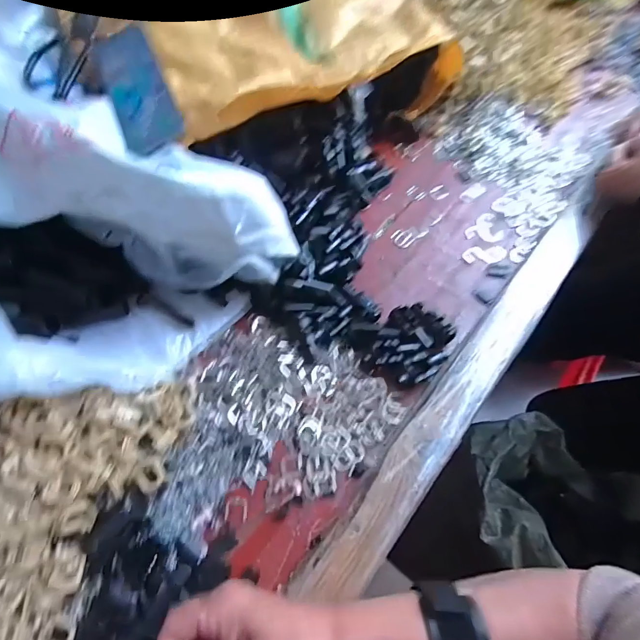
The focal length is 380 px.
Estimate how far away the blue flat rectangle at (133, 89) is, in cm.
45.2
